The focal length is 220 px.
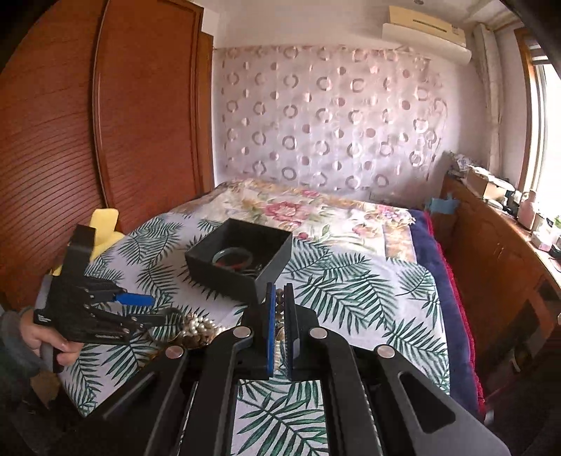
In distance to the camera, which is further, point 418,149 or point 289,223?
point 418,149

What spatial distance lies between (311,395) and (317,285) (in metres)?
0.176

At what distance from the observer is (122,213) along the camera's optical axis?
860 millimetres

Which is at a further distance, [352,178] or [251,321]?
[352,178]

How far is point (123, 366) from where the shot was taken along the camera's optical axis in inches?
7.24

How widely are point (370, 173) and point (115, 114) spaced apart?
6.679 ft

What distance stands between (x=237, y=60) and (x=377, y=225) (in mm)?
2093

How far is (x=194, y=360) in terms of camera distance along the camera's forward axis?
6.3 cm

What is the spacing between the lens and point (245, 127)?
6.700 feet

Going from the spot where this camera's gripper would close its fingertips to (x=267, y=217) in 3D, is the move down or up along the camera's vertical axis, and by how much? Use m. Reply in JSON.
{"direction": "up", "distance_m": 0.135}

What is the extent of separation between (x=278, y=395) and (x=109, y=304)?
298mm

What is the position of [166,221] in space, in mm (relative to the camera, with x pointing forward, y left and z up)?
(508, 295, 38)

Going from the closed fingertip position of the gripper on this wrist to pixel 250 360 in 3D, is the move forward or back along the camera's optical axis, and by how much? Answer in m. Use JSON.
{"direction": "back", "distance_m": 0.061}

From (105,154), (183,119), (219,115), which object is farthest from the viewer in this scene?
(219,115)

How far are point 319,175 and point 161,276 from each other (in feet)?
6.404

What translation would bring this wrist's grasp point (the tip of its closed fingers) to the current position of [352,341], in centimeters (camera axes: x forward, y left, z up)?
(11.1, -9.2, -9.7)

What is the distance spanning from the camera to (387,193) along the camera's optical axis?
190.1cm

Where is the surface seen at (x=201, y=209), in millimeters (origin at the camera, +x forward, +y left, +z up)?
(1110, 420, 143)

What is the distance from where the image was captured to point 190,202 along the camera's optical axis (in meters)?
1.214

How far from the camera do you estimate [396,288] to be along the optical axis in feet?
1.035

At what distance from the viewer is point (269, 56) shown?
157.7 centimetres

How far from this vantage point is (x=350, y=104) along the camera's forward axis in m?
1.625

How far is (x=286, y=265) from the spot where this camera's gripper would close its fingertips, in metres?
0.243

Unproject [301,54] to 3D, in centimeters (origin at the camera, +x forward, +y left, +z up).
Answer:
(149.2, -20.5, 171.8)

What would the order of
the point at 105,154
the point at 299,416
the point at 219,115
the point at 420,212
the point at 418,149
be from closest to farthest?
the point at 299,416, the point at 105,154, the point at 420,212, the point at 418,149, the point at 219,115

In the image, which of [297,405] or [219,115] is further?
[219,115]

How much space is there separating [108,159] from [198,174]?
2.420 ft
